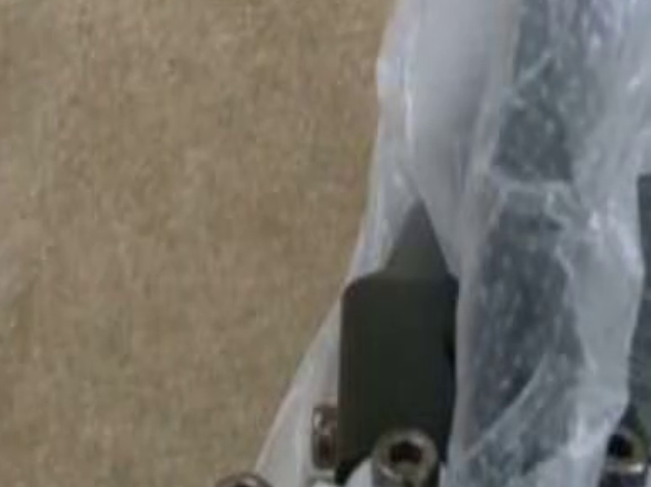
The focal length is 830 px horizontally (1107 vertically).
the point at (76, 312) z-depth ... 42 centimeters
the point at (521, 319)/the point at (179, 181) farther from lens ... the point at (179, 181)
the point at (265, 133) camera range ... 47 centimeters
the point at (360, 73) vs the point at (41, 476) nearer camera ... the point at (41, 476)
